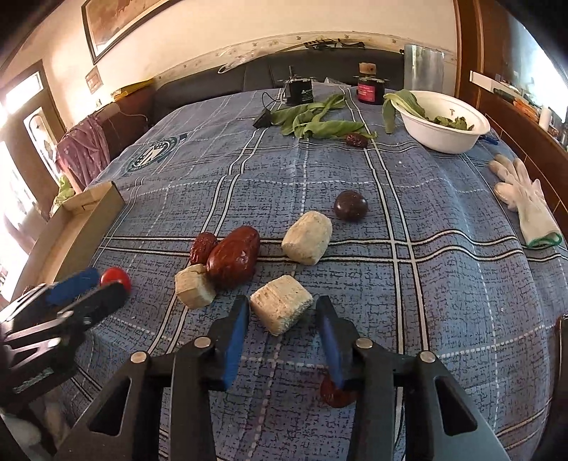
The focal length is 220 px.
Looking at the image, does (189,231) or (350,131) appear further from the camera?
(350,131)

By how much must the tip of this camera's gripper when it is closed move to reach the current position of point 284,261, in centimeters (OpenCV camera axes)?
(0.2, -2.5, 2.3)

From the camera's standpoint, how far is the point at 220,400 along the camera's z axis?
9.7cm

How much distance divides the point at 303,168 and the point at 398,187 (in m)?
0.097

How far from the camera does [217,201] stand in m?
0.203

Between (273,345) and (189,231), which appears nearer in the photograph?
(273,345)

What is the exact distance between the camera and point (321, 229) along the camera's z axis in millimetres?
139

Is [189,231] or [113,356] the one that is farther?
[189,231]

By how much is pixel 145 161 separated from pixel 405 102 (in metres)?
0.443

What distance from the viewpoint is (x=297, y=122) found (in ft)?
0.903

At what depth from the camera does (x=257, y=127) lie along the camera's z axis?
0.312 meters

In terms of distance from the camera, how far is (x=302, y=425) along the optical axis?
0.275 ft

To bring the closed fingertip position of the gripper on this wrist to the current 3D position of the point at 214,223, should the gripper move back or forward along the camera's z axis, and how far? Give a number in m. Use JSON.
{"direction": "forward", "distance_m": 0.058}

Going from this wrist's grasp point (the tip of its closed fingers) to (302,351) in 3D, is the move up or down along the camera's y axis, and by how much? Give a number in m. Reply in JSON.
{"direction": "down", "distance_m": 0.023}

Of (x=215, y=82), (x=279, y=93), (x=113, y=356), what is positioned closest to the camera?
(x=113, y=356)

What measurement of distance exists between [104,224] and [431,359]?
32.9 cm

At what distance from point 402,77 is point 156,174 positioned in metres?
1.246

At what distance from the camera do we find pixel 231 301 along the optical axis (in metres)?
0.138

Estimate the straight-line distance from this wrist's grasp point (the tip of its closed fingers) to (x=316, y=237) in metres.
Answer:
0.047

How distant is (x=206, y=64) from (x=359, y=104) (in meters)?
1.450

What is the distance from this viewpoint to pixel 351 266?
0.457ft

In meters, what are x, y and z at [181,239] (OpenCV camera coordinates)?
(-0.089, -0.005, 0.183)

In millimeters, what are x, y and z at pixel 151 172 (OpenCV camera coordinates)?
(-208, -116, 293)

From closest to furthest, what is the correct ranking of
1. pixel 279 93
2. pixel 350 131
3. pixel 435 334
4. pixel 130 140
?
pixel 435 334 < pixel 350 131 < pixel 279 93 < pixel 130 140

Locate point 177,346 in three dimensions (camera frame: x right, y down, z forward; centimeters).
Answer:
(-6.8, 6.7, 12.1)

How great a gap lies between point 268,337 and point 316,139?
23.6cm

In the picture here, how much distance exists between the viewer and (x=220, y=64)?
3.549ft
